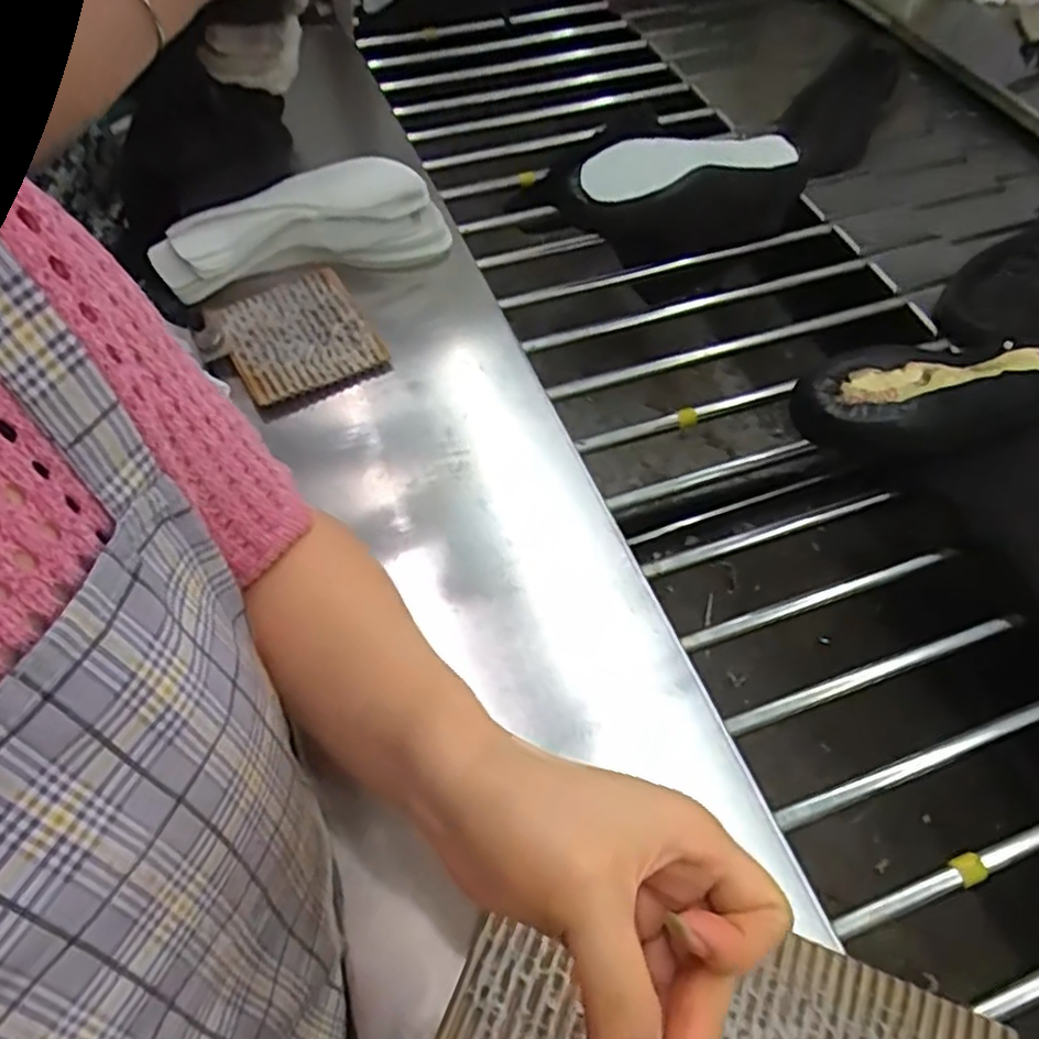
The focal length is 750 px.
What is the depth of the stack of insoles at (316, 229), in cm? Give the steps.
Edges: (146, 254), (436, 203)
Physical span ≈ 26.1 cm
Span in pixels = √((436 − 146)² + (254 − 203)²) = 294 px
Depth = focal length × physical span ÷ span in pixels = 750 × 26.1 ÷ 294 = 66.6 cm
